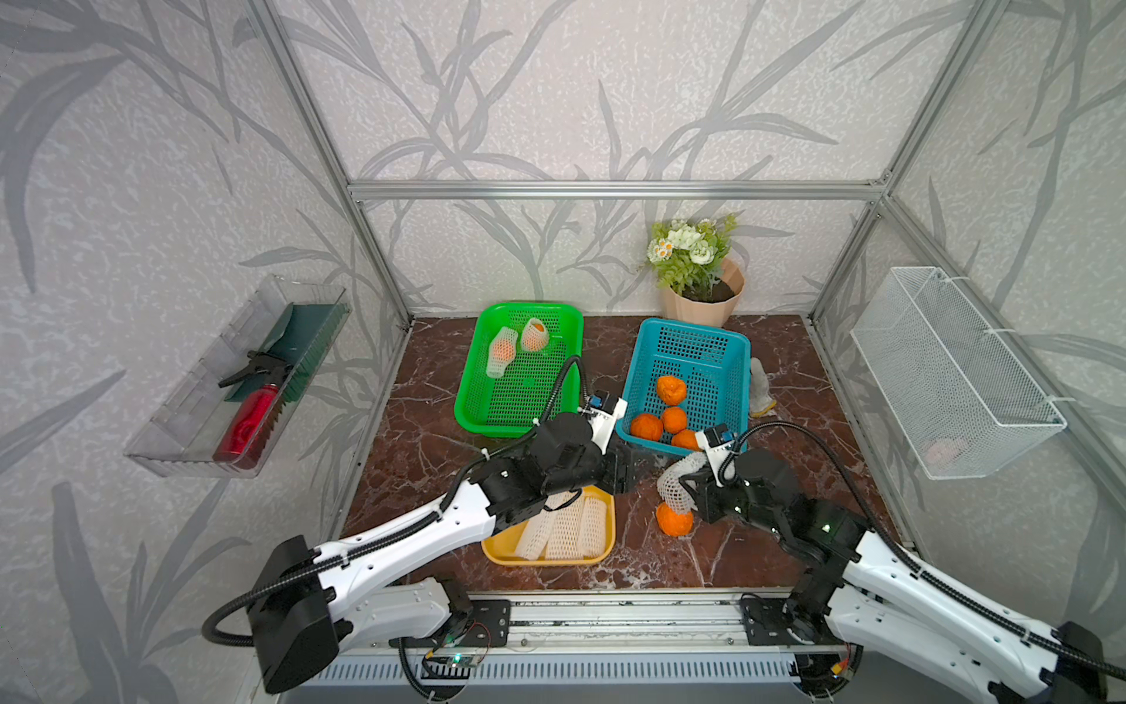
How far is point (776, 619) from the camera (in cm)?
75.0
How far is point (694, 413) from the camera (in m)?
1.023
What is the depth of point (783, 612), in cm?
75.1
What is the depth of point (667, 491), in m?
0.783
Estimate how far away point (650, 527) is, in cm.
86.0
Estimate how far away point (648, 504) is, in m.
0.891
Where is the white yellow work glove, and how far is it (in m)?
(763, 402), 1.040 m
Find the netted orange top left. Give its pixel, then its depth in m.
(503, 345), 1.069 m
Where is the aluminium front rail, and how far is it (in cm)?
(536, 623), 76.1 cm
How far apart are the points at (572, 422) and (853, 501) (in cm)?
37.8
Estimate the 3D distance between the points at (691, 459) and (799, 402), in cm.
45.2
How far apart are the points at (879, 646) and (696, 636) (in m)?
0.278
